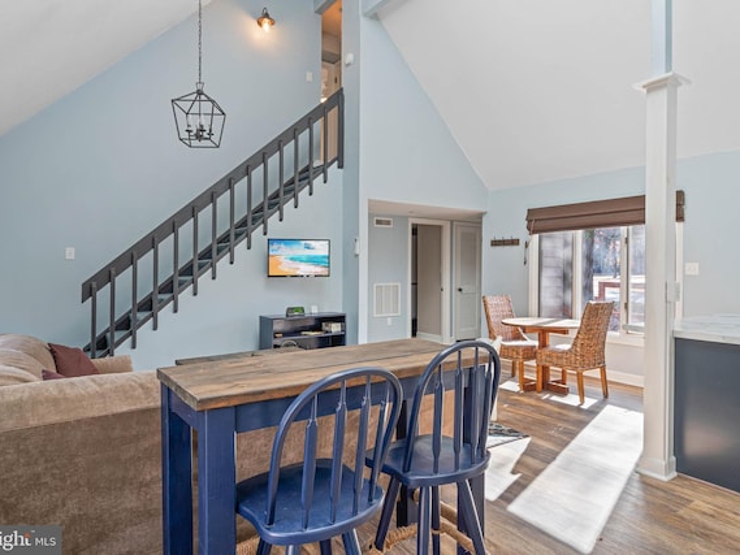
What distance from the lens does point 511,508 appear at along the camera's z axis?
2.44m

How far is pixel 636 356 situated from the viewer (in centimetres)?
495

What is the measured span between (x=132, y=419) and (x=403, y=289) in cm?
590

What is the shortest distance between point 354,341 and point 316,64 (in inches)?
152

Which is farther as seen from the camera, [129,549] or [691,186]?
[691,186]

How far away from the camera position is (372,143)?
5.42 metres

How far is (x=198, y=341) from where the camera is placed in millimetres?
4726

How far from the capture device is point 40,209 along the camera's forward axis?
4727mm

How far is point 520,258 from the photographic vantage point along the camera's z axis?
619cm

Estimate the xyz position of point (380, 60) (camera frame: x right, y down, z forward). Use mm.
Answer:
(128, -2577, 5511)

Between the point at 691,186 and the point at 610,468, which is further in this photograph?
the point at 691,186

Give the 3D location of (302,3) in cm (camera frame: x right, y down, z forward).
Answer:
(-90, -367, 625)

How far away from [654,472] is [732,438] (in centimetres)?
47

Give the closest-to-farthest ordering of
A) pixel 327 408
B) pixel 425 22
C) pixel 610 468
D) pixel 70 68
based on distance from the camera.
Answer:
pixel 327 408
pixel 610 468
pixel 70 68
pixel 425 22

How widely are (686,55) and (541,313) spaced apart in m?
3.23

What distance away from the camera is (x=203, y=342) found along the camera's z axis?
15.6ft

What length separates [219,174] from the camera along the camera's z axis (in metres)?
5.72

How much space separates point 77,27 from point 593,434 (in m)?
4.99

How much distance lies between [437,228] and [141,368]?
5185 millimetres

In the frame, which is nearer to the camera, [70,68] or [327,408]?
[327,408]

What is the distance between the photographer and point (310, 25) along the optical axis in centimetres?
634

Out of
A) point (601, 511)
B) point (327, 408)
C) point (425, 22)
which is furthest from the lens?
point (425, 22)

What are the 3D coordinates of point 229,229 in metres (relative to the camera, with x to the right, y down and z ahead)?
(-1.58, -0.54, 5.32)
